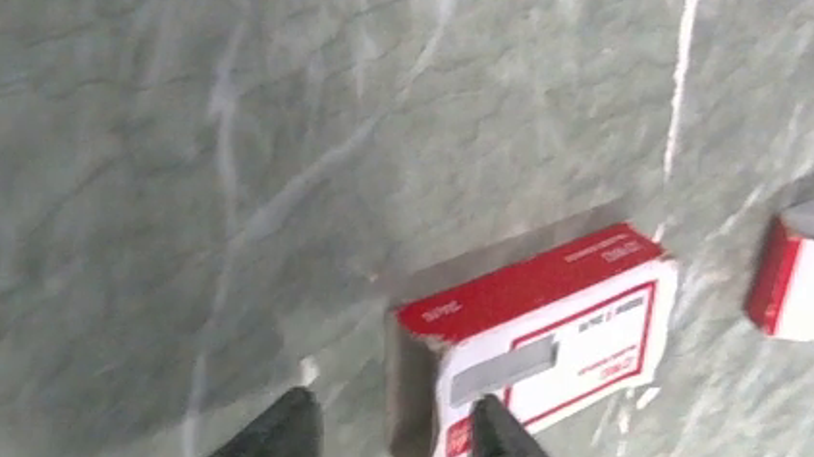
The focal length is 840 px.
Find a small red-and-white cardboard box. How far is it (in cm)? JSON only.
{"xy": [539, 336], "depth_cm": 17.3}
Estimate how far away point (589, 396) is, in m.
0.20
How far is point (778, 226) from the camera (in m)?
0.25
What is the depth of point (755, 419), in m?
0.32
